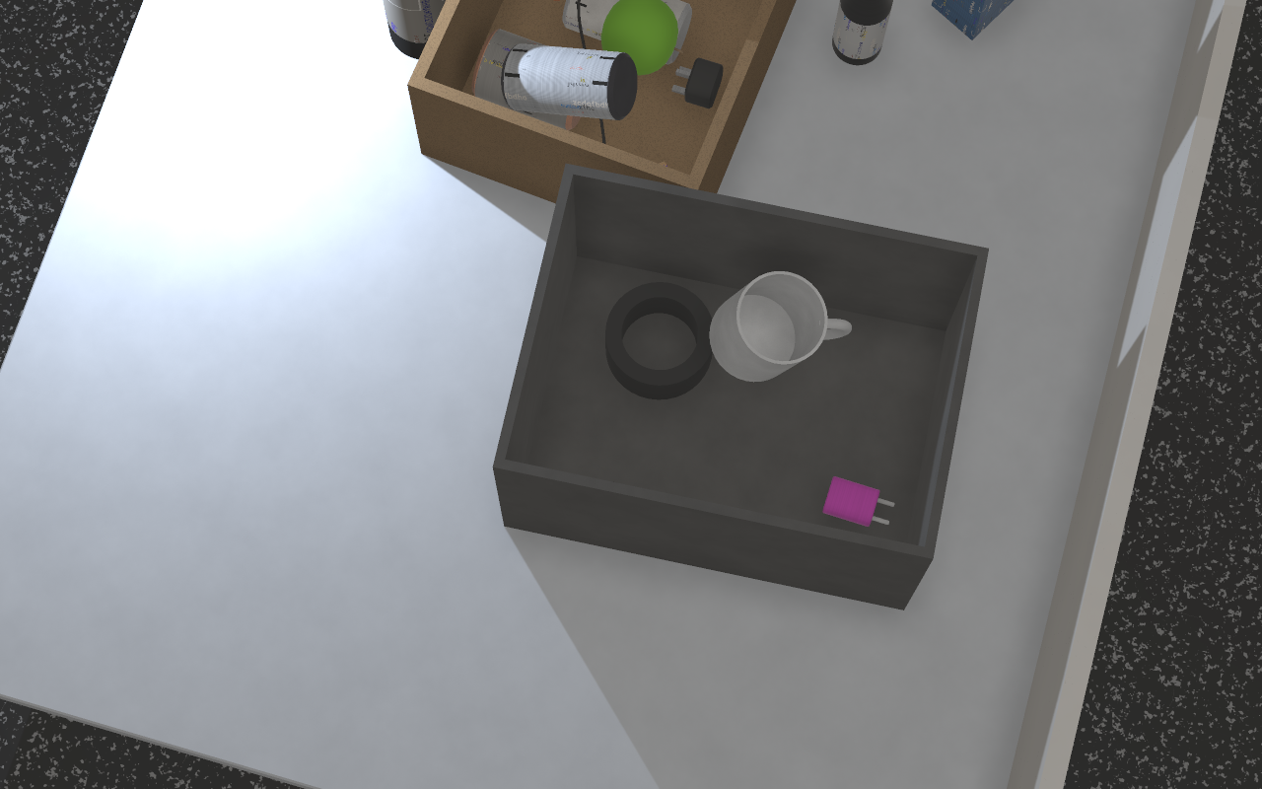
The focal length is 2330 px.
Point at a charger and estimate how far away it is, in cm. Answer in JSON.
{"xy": [700, 82], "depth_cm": 238.8}
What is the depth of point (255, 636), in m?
2.258
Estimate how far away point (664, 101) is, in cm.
242.4
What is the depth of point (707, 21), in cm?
245.1
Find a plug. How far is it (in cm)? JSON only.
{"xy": [853, 502], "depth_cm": 227.1}
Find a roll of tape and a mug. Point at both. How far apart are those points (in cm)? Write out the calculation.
Roll of tape: at (655, 304), depth ≈ 232.9 cm
Mug: at (771, 326), depth ≈ 230.6 cm
Gap in the image plane ≈ 11.7 cm
Depth gap = 232.9 - 230.6 = 2.3 cm
Total distance = √(gap in the image plane² + depth gap²) = √(11.7² + 2.3²) = 11.9 cm
